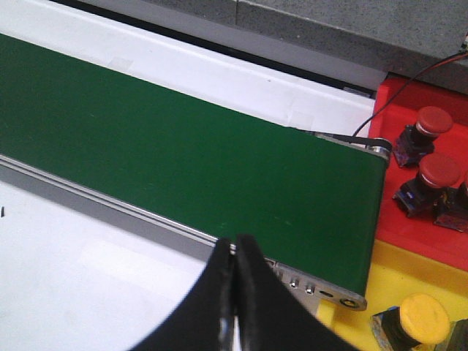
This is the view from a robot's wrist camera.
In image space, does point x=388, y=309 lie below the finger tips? yes
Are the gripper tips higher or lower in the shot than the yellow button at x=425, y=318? higher
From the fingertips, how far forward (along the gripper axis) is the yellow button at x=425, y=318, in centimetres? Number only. 12.3
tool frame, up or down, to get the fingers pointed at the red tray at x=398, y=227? down
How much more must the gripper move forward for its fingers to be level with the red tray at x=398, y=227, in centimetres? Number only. 25.7
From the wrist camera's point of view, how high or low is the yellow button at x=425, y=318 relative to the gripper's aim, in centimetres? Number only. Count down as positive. 13.5
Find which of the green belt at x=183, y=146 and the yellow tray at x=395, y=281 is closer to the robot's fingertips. green belt
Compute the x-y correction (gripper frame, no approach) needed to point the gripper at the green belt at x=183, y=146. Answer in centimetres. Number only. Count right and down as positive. [-5.3, 3.8]
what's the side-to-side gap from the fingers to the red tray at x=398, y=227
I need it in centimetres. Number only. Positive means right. 18.1
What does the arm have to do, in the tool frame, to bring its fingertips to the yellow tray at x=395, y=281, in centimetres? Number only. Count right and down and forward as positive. [16.2, 16.7, 20.9]
